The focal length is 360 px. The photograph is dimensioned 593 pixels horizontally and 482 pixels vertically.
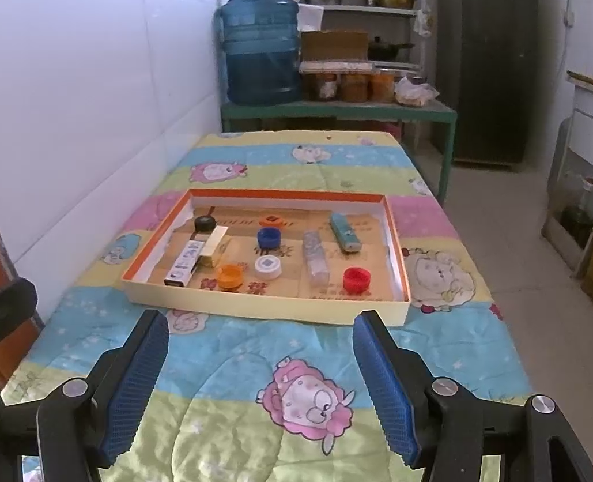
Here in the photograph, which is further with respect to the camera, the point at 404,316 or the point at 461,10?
the point at 461,10

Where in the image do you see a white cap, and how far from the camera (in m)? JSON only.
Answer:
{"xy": [267, 266], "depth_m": 0.401}

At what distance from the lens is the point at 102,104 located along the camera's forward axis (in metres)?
0.444

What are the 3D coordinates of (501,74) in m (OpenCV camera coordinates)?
(1.286, -0.987, 1.748)

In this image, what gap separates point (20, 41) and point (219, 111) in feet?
2.826

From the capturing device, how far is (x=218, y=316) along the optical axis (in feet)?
1.161

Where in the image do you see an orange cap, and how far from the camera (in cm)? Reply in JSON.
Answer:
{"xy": [229, 275], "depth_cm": 40.1}

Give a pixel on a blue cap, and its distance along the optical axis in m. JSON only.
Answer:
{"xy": [269, 237], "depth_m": 0.455}

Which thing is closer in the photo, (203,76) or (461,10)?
(203,76)

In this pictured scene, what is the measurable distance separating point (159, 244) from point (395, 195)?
0.383 metres

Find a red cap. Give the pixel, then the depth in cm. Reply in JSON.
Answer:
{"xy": [356, 280], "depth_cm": 39.1}

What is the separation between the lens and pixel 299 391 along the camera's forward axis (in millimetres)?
281

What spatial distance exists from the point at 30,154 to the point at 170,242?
0.718 ft

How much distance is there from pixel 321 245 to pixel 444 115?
0.899 m

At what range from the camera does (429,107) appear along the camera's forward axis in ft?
3.700

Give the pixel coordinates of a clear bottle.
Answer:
[316, 258]

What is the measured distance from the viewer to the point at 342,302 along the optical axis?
32.8cm

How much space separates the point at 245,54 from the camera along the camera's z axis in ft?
3.514

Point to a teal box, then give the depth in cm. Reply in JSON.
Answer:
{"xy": [344, 231], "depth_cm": 45.9}

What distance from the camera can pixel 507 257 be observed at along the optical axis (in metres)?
1.295

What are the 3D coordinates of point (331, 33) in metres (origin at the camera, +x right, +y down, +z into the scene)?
(0.141, -0.737, 1.112)

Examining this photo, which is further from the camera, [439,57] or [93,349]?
[439,57]

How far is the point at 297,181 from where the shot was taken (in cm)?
62.7
